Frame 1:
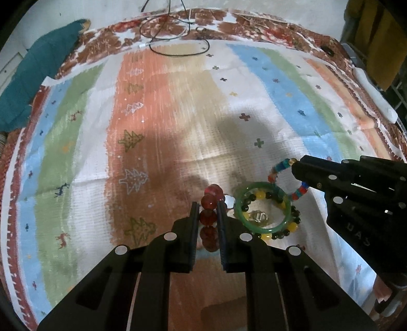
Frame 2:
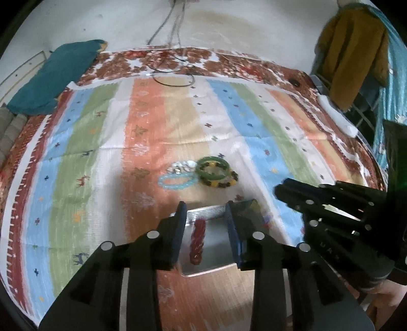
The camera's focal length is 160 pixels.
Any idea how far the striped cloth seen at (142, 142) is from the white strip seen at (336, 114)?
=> 45.3 in.
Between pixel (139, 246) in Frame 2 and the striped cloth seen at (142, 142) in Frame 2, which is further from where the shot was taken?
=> The striped cloth seen at (142, 142) in Frame 2.
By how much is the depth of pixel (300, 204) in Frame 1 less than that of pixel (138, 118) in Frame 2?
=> 7.9 in.
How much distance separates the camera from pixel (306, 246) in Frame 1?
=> 6.6 in.
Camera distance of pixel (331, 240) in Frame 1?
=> 6.5 in.
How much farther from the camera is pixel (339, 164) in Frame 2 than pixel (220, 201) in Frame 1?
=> 14.7 in.
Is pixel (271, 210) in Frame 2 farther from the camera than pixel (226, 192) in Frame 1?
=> Yes.
